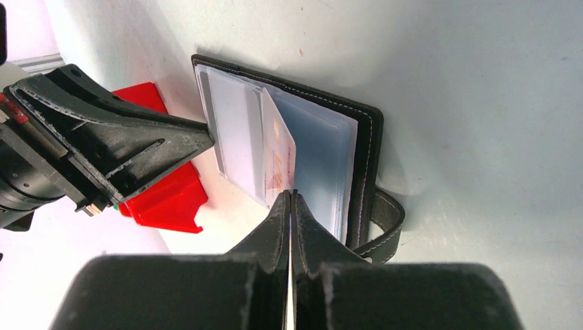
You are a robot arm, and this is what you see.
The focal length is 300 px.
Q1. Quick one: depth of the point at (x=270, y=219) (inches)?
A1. roughly 4.1 in

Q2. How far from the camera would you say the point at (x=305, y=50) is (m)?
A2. roughly 0.140 m

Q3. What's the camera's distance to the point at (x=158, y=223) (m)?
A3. roughly 0.306 m

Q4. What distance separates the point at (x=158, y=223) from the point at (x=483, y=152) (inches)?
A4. roughly 11.7 in

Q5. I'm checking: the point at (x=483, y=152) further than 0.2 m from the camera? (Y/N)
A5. N

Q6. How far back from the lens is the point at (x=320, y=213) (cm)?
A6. roughly 17.0 cm

